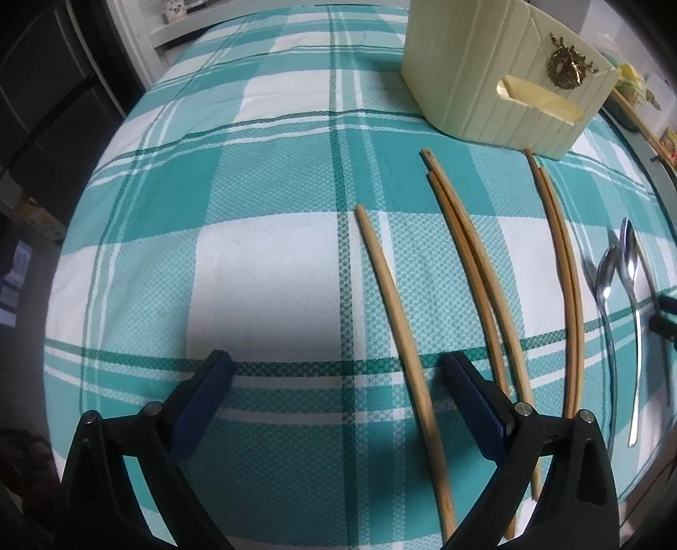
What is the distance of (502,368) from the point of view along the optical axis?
10.4 centimetres

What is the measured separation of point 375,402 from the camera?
104 mm

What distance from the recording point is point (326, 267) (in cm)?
12.6

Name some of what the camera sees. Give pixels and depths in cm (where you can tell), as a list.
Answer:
- single wooden chopstick [402,339]: 11.2 cm
- cream utensil holder [499,72]

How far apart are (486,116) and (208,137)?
207mm

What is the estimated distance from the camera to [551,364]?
4.11 inches

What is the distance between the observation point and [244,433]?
99 millimetres

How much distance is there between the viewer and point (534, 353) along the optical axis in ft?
0.354

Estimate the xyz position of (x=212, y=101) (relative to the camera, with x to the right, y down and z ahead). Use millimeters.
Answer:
(-117, -169, 184)

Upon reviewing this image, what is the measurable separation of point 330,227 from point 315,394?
8.1 centimetres

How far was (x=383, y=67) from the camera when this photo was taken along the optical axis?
20.0cm

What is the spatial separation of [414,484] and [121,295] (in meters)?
0.193

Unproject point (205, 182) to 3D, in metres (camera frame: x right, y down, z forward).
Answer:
(-0.085, -0.064, 0.147)

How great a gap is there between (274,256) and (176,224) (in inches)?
2.83

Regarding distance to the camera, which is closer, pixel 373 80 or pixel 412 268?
pixel 412 268

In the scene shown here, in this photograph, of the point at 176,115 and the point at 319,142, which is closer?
the point at 319,142

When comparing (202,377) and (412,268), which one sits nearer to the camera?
(202,377)

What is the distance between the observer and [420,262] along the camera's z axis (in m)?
0.126
